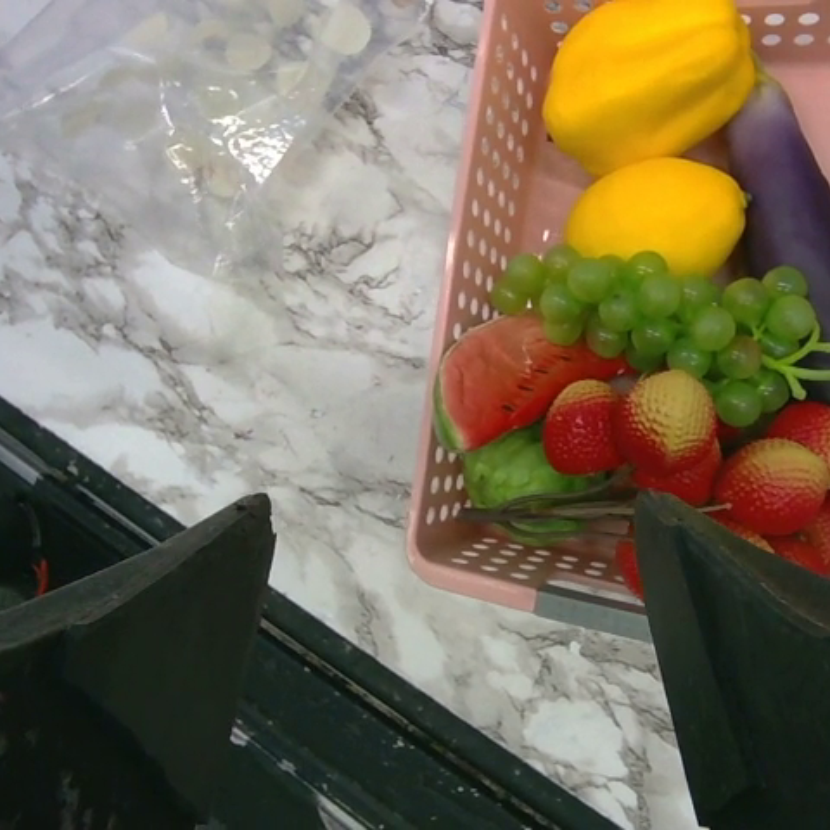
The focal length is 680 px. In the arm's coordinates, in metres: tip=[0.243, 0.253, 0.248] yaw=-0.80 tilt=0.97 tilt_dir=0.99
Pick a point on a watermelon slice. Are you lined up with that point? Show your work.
Watermelon slice: pixel (502, 376)
Spot straight below the gripper: (579, 487)
Offset right in the picture ~ -0.032 m
Offset up in the picture ~ 0.049 m
Picture right, in the arm's axes = (cos(yaw), sin(yaw)) = (cos(-0.80), sin(-0.80)) = (0.697, -0.717)
Picture up, in the arm's axes = (-sin(yaw), cos(yaw)) = (0.717, 0.697)
Move = offset right * picture right + offset up * picture up = -0.032 * (0.697, -0.717) + 0.049 * (0.717, 0.697) = (0.013, 0.057) m
New position = tip + move = (0.243, 0.253) + (0.013, 0.057) = (0.256, 0.310) m
Length of the move = sqrt(0.013**2 + 0.057**2) = 0.058 m
Lined up (within 0.02 m)? 0.058 >= 0.02, so no
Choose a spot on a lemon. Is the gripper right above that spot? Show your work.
Lemon: pixel (678, 208)
Spot straight below the gripper: (579, 487)
Offset right in the picture ~ 0.044 m
Offset up in the picture ~ 0.122 m
Picture right, in the arm's axes = (cos(yaw), sin(yaw)) = (cos(-0.80), sin(-0.80)) = (0.697, -0.717)
Picture up, in the arm's axes = (-sin(yaw), cos(yaw)) = (0.717, 0.697)
Move = offset right * picture right + offset up * picture up = 0.044 * (0.697, -0.717) + 0.122 * (0.717, 0.697) = (0.118, 0.053) m
New position = tip + move = (0.243, 0.253) + (0.118, 0.053) = (0.361, 0.306) m
Length of the move = sqrt(0.118**2 + 0.053**2) = 0.129 m
Lined up (within 0.02 m)? 0.129 >= 0.02, so no
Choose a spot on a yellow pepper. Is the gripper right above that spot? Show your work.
Yellow pepper: pixel (647, 73)
Spot straight below the gripper: (579, 487)
Offset right in the picture ~ 0.034 m
Offset up in the picture ~ 0.179 m
Picture right, in the arm's axes = (cos(yaw), sin(yaw)) = (cos(-0.80), sin(-0.80)) = (0.697, -0.717)
Picture up, in the arm's axes = (-sin(yaw), cos(yaw)) = (0.717, 0.697)
Move = offset right * picture right + offset up * picture up = 0.034 * (0.697, -0.717) + 0.179 * (0.717, 0.697) = (0.152, 0.100) m
New position = tip + move = (0.243, 0.253) + (0.152, 0.100) = (0.395, 0.353) m
Length of the move = sqrt(0.152**2 + 0.100**2) = 0.182 m
Lined up (within 0.02 m)? 0.182 >= 0.02, so no
